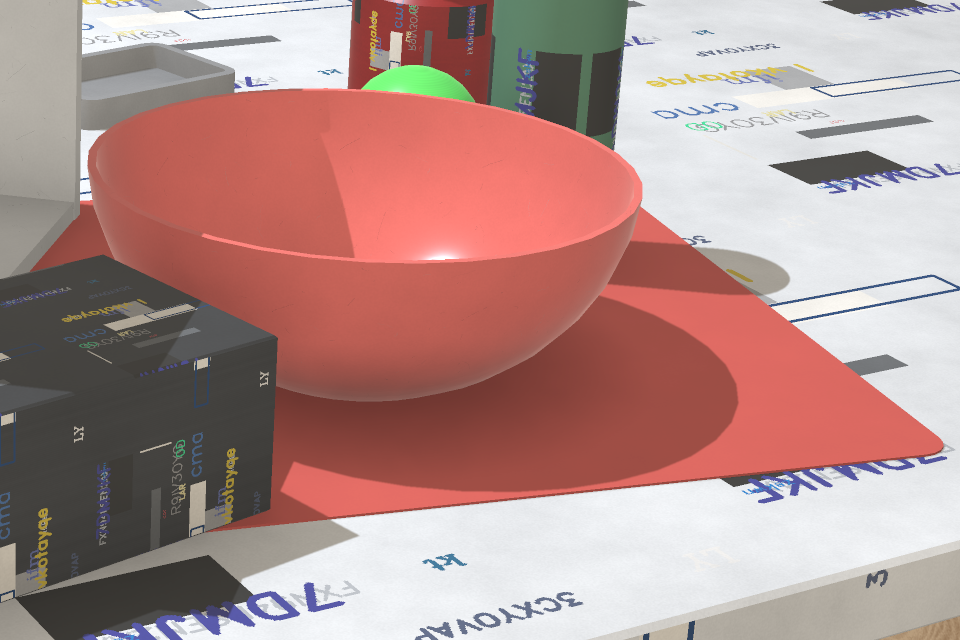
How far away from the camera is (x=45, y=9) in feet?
3.219

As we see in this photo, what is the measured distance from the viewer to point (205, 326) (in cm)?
75.3

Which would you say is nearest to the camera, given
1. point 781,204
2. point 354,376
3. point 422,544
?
point 422,544

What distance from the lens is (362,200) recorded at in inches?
37.85

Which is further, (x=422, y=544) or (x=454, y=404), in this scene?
(x=454, y=404)

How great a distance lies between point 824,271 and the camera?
1.021 m

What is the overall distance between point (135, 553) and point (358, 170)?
0.878 ft

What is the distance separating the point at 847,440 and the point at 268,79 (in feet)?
1.542

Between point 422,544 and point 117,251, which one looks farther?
point 117,251

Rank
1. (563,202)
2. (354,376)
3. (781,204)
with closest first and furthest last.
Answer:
(354,376) → (563,202) → (781,204)

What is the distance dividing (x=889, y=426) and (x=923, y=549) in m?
0.096

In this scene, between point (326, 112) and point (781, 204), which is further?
point (781, 204)

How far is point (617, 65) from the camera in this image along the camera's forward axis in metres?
0.970

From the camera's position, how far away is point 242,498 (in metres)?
0.761

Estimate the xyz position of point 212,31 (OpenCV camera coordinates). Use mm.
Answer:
(-143, -154, 1308)

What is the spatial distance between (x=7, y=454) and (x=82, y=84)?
52.6cm

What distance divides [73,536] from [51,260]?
0.270 meters

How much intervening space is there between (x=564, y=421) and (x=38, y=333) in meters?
0.202

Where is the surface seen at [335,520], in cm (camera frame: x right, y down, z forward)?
(-4.6, 6.3, 77.1)

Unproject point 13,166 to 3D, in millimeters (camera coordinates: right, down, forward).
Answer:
(-192, -63, 1007)

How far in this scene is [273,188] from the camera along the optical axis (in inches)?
37.51

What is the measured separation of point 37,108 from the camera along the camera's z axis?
0.997 meters

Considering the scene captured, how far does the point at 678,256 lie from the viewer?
1023 mm
